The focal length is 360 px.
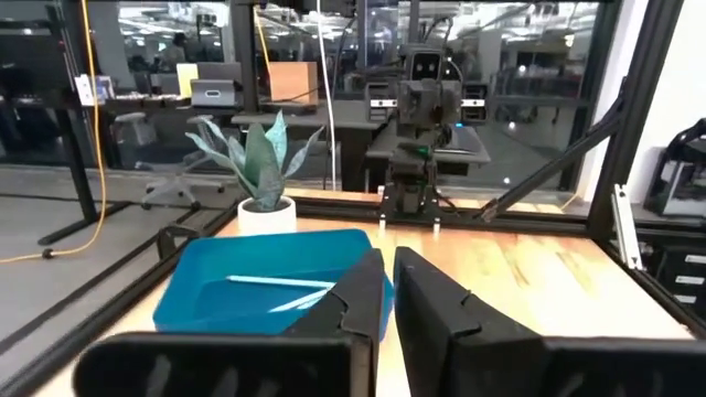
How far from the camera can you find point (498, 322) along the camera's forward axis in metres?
0.062

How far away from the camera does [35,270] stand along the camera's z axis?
214.6cm

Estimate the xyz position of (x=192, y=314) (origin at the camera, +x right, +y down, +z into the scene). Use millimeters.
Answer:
(-212, 146, 459)

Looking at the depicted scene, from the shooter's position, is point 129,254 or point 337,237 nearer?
point 337,237

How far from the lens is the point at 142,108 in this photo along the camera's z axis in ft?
6.721

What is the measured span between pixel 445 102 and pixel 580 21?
11.679ft

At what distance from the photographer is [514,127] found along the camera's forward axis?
3.471m

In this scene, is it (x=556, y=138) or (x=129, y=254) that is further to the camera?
(x=556, y=138)

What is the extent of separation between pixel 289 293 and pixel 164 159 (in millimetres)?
3324

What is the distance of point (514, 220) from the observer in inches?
28.61

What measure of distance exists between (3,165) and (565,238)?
5657 millimetres

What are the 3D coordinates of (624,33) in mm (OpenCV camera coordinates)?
(2102, -1316, 2765)

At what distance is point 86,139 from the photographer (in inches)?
122.10

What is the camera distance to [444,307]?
2.65 inches

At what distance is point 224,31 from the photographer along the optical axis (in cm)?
328.1

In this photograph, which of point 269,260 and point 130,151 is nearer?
point 269,260

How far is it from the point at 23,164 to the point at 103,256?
9.732ft
